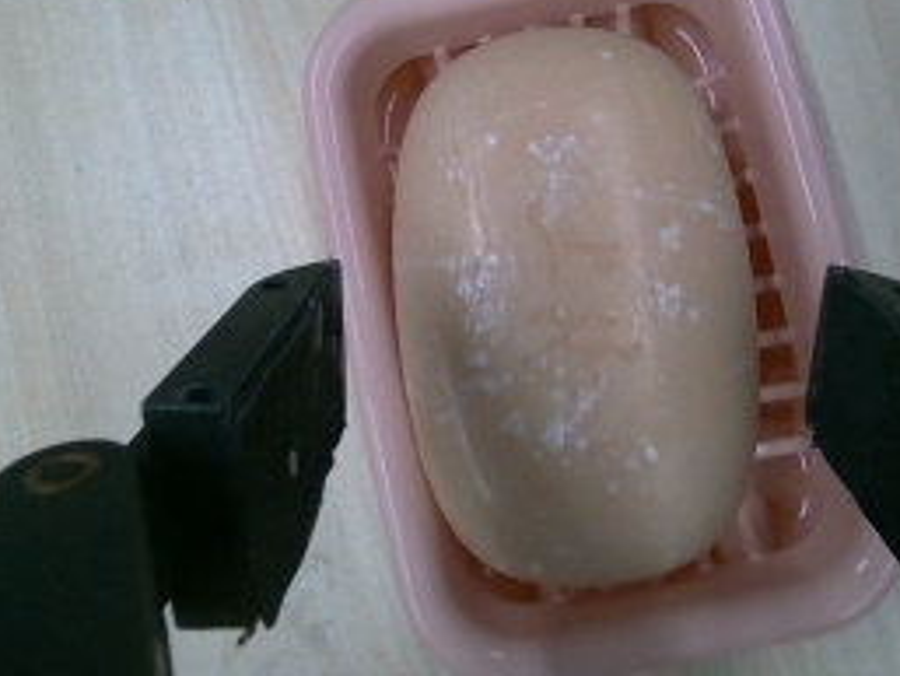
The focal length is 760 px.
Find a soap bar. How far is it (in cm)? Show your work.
Position in the image: (572, 264)
Edges: (547, 28), (602, 582)
Size in pixels = √((602 − 547)² + (582 − 28)²) = 557 px
True size ≈ 8.9 cm
Depth = focal length × true size / size in pixels = 760 × 8.9 / 557 = 12.1 cm
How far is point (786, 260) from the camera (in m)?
0.130
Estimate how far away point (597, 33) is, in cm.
12.8
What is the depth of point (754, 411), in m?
0.119
